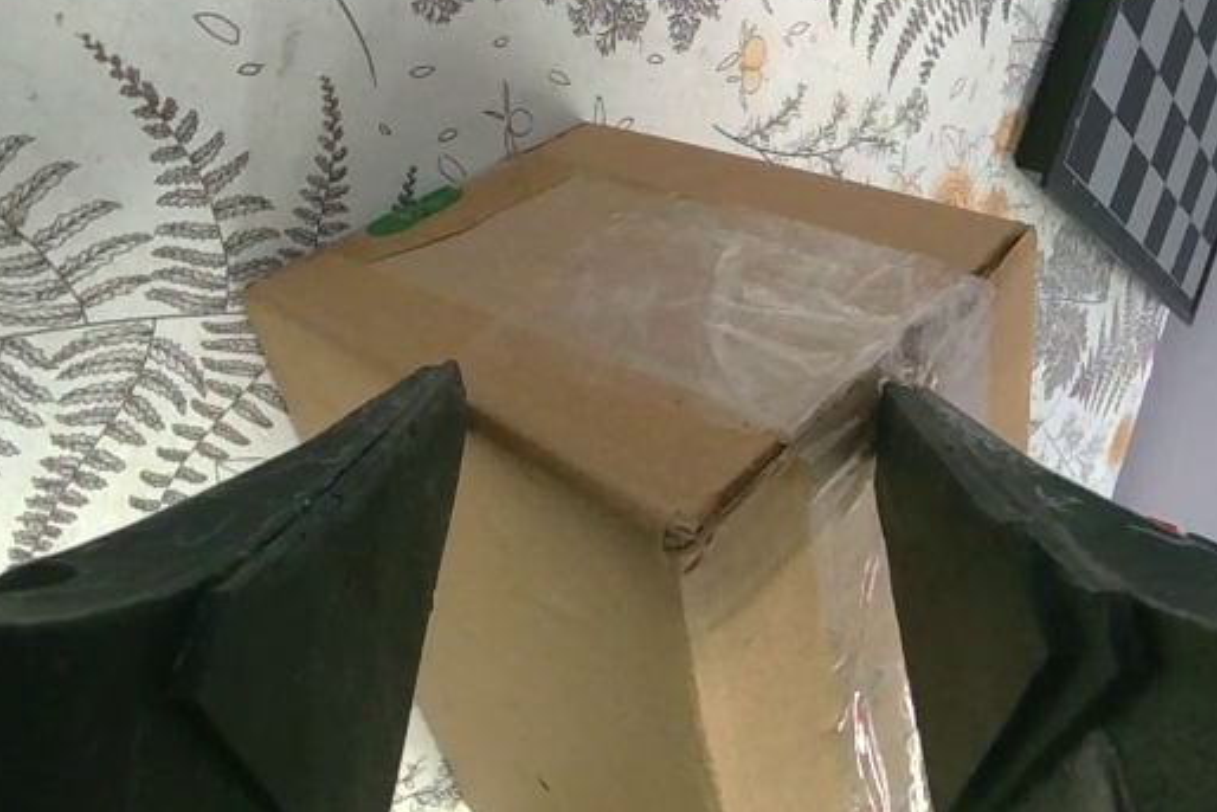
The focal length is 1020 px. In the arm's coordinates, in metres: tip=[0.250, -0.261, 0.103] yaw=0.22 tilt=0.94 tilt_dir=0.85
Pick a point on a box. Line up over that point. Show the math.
Box: pixel (628, 339)
Spot straight below the gripper: (674, 406)
Error right in the picture ≈ 0.005 m (as if seen from straight overhead; perspective puts the point's pixel left of the landing spot)
Error up in the picture ≈ 0.004 m
Picture right, in the arm's axes = (cos(yaw), sin(yaw)) = (cos(0.22), sin(0.22)) = (0.976, 0.218)
Picture up, in the arm's axes = (-sin(yaw), cos(yaw)) = (-0.218, 0.976)
Move = error right × picture right + error up × picture up = 0.005 × (0.976, 0.218) + 0.004 × (-0.218, 0.976) = (0.004, 0.005) m
Goal = tip + move = (0.250, -0.261) + (0.004, 0.005) = (0.254, -0.256) m
Distance to move = √(0.004² + 0.005²) = 0.006 m
Lined up before the move (within 0.02 m)? 0.006 < 0.02, so yes
